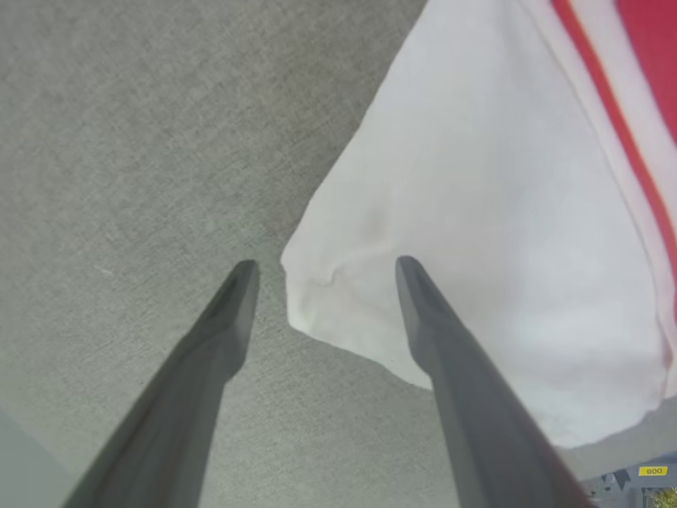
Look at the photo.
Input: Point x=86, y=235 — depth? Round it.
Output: 14 centimetres
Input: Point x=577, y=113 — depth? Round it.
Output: 9 centimetres
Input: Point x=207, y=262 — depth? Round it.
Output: 13 centimetres
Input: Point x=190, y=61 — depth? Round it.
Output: 11 centimetres
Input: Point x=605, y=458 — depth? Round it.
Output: 15 centimetres
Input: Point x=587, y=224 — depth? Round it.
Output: 10 centimetres
